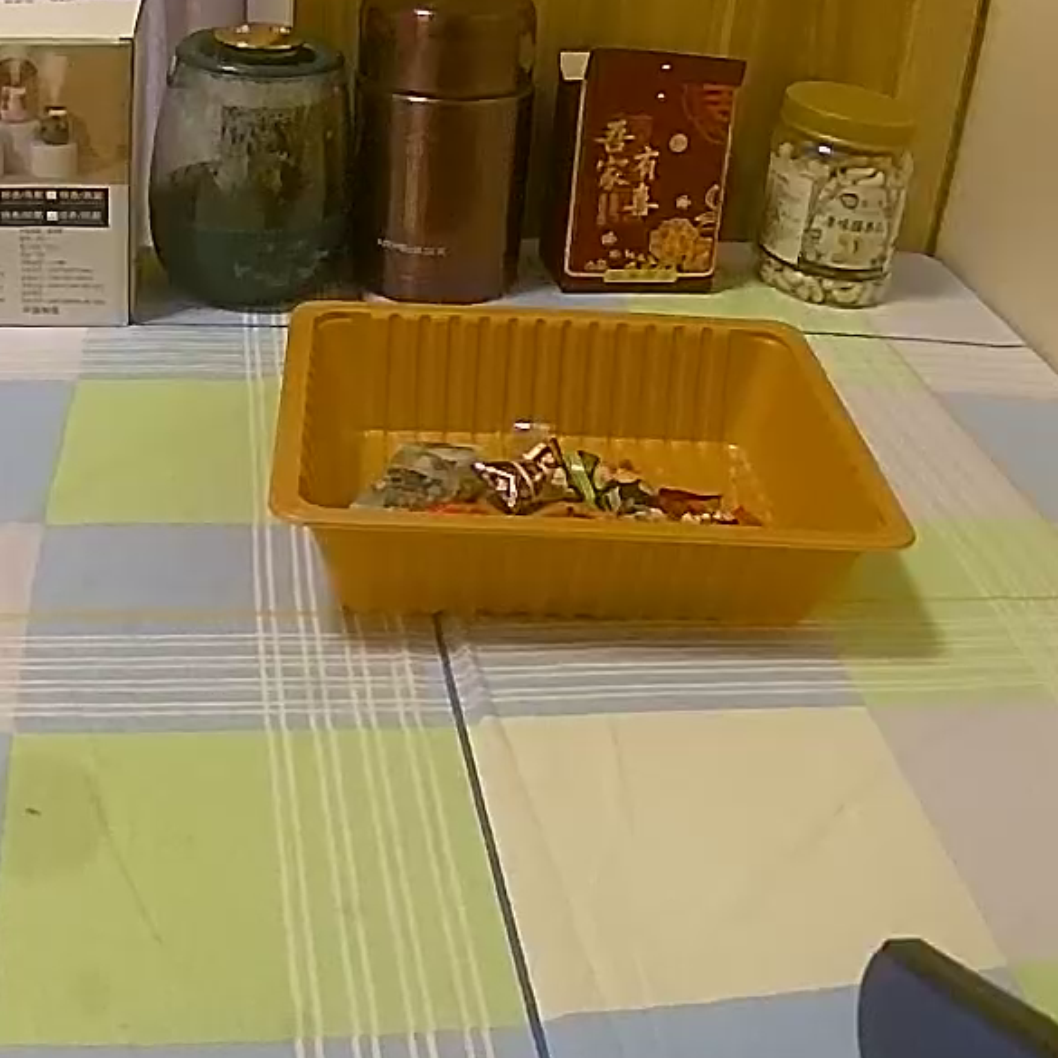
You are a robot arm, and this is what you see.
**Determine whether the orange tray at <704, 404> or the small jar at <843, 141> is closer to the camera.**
The orange tray.

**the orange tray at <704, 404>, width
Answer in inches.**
Around 10.8in.

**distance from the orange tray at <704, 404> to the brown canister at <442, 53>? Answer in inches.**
Around 10.4in.

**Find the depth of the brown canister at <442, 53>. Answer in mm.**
Around 755mm.

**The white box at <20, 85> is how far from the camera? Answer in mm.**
Around 691mm.

